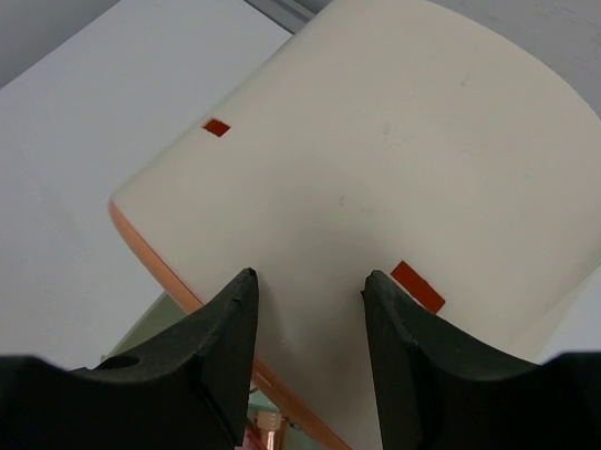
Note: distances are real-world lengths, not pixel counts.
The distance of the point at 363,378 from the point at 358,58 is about 5.1 in.
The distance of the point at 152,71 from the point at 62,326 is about 12.8 in.
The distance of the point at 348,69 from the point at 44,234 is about 17.3 in.
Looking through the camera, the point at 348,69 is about 7.2 in away.
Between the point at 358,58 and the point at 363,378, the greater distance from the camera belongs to the point at 358,58.
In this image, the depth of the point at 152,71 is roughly 22.1 in.
